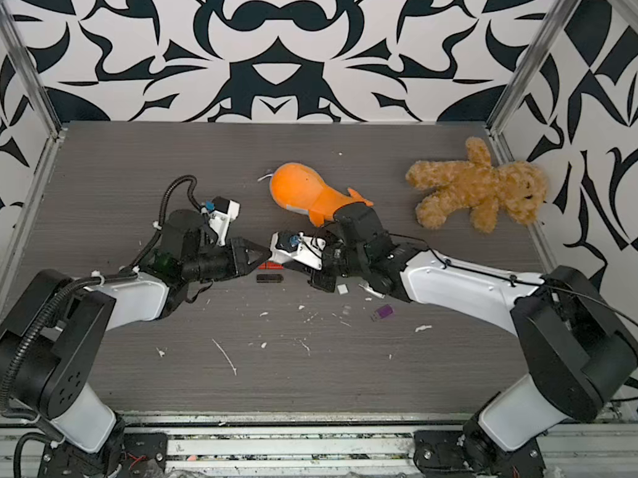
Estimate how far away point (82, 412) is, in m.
0.562
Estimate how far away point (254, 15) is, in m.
1.025
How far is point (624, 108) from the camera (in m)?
0.848
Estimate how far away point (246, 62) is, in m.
1.122
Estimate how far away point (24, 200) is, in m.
1.133
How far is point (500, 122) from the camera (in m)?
1.233
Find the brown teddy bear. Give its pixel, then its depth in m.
(516, 190), 1.000 m
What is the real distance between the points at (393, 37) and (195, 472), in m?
0.955
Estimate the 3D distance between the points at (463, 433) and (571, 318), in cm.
29.6
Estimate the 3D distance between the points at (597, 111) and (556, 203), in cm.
22.7
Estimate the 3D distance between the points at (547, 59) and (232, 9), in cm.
73.0
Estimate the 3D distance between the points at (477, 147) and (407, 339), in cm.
44.5
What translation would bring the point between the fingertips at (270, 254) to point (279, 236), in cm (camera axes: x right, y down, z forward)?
1.1, -4.7, -10.4
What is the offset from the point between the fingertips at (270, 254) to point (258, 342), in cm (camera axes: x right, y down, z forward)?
-2.3, 16.5, 0.3
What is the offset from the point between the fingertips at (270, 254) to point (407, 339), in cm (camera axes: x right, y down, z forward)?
25.7, 16.0, 0.5
